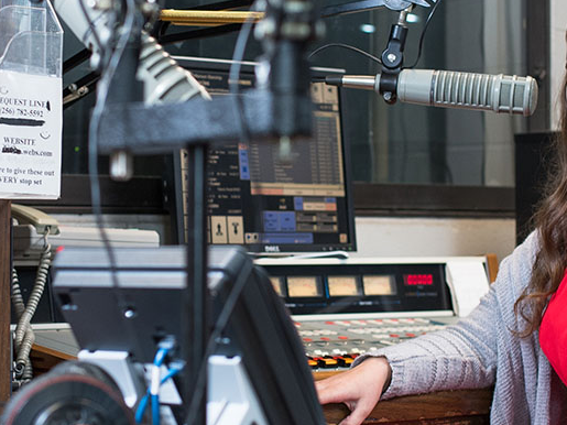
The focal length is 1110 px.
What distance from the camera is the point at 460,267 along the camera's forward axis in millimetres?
2297

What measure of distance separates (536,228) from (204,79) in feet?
2.14

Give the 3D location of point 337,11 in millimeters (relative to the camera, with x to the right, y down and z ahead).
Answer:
(59, -217, 1202)

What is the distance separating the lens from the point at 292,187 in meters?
2.21

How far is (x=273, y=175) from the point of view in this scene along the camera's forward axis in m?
2.18

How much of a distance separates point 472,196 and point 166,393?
6.84 ft

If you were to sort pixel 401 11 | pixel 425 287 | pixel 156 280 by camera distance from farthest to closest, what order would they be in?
pixel 425 287
pixel 401 11
pixel 156 280

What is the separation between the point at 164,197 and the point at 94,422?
4.88 feet

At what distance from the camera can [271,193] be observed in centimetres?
217

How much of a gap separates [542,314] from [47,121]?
0.92 metres

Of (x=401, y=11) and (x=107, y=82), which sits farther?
(x=401, y=11)

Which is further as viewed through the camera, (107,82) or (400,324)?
(400,324)

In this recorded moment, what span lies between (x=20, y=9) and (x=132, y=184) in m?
0.87

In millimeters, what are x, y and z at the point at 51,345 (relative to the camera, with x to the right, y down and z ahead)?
(-322, 184, 1544)

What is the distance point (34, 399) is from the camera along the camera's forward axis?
647 mm

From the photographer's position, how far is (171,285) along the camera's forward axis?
2.25 feet

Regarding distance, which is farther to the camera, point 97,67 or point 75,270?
point 75,270

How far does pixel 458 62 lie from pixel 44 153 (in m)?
1.78

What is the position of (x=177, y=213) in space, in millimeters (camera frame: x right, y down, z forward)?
(-191, 1, 2009)

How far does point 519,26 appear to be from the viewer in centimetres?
291

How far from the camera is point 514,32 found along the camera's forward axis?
291 cm

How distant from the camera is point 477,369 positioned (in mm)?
1780

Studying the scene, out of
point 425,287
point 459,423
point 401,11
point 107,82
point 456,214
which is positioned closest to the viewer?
point 107,82
